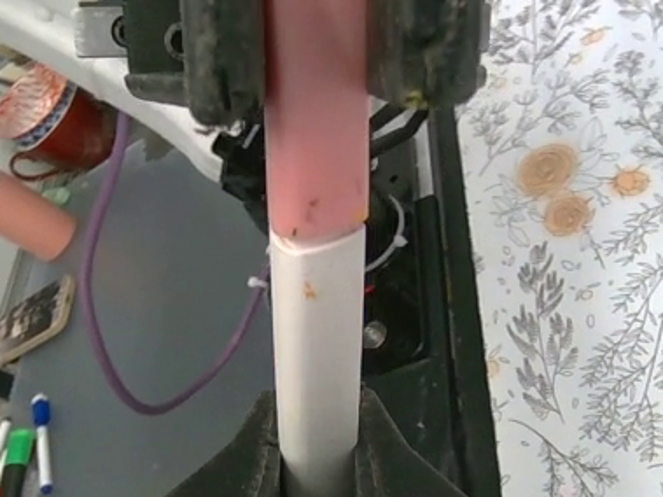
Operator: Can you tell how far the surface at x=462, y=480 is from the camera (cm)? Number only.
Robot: 36.8
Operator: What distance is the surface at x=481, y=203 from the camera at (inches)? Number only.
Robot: 18.0
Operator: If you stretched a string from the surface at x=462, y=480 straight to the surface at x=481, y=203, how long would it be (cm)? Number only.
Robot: 18.2
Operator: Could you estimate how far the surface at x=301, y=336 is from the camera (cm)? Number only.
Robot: 9.2
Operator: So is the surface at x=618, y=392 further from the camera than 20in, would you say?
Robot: no
